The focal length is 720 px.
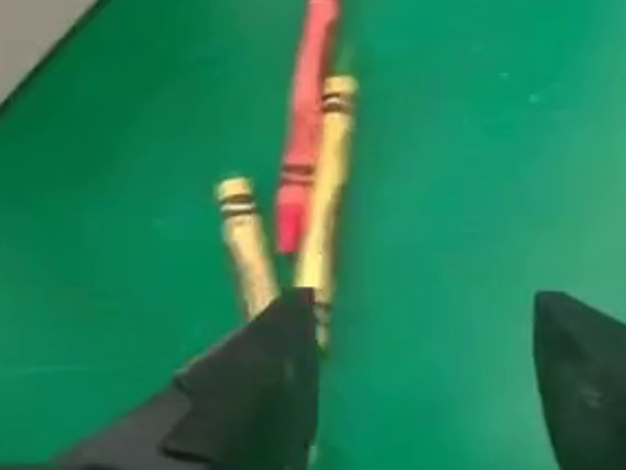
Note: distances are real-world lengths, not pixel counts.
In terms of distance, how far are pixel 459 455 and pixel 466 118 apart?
93 millimetres

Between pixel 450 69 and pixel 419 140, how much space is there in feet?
0.082

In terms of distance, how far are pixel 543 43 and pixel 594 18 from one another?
18mm

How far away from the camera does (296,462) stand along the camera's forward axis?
87 millimetres

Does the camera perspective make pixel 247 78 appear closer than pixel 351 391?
No

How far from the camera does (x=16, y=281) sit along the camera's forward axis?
20.5 cm

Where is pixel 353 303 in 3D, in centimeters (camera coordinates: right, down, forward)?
(1.1, 1.8, 19.2)

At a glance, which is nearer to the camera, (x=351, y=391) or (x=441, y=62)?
(x=351, y=391)

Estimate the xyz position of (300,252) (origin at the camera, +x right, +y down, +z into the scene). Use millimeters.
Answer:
(-3, 5, 195)

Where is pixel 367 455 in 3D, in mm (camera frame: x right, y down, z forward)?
(14, 55, 181)

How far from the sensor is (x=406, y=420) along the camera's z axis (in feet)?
0.597

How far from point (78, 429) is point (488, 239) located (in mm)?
119

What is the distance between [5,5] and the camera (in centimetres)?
19.6

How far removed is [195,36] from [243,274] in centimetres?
8.0

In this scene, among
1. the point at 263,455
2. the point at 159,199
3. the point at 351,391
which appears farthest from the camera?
the point at 159,199

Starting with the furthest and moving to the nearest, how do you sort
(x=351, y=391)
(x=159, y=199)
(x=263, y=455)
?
(x=159, y=199) > (x=351, y=391) > (x=263, y=455)

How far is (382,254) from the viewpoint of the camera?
0.641ft

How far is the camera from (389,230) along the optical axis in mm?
197

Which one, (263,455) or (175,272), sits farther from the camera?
(175,272)

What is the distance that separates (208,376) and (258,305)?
0.376 ft

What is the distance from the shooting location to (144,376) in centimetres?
19.3

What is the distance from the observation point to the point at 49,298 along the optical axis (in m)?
0.203

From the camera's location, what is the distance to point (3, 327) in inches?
7.95
